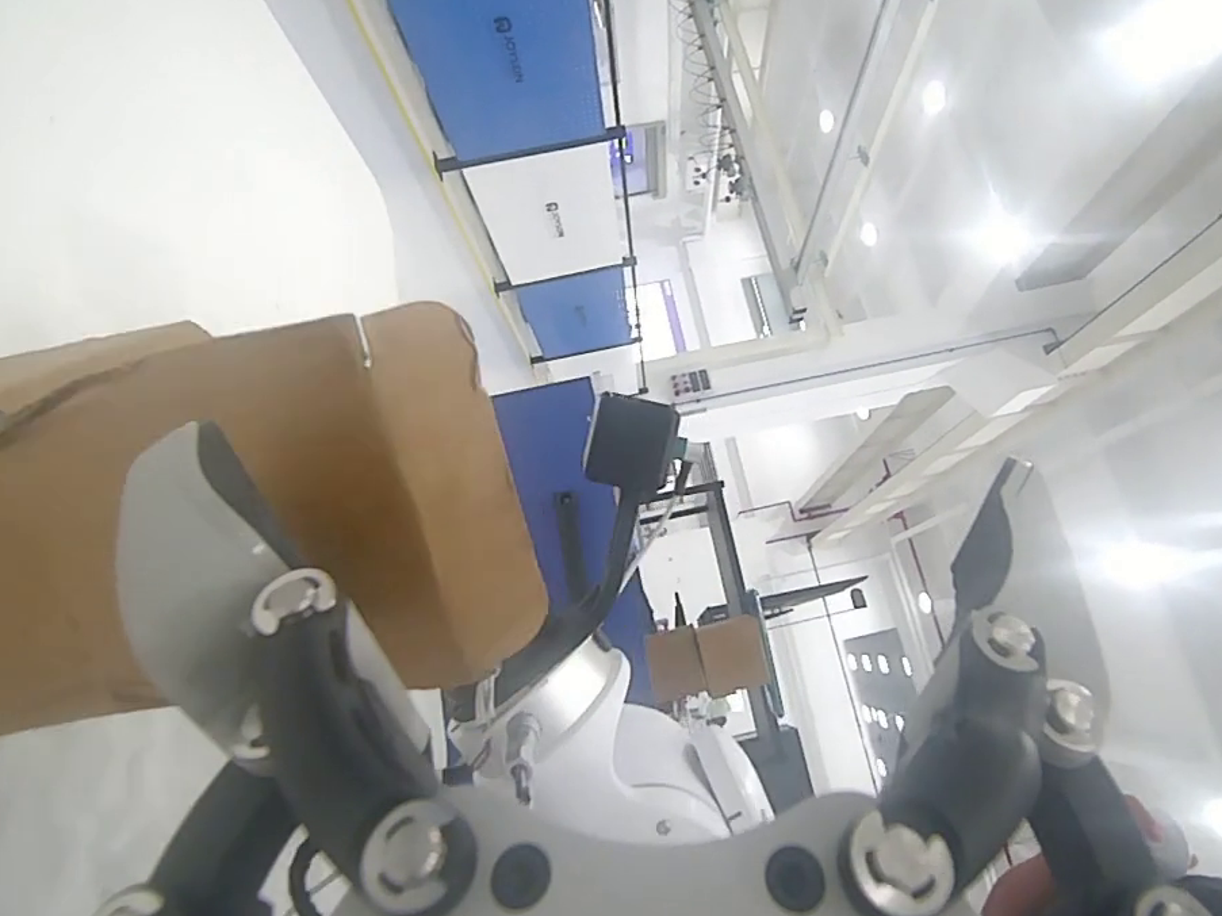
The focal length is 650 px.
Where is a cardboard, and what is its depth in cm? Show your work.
Pixel: (716, 660)
Edge pixels: (700, 627), (715, 696)
Span in pixels = √((715 − 700)² + (696 − 627)²) = 71 px
True span ≈ 8.5 cm
Distance = focal length × true span / span in pixels = 650 × 8.5 / 71 = 77.8 cm
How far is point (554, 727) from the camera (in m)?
0.253
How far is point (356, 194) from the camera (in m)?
0.612
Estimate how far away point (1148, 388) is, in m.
5.093
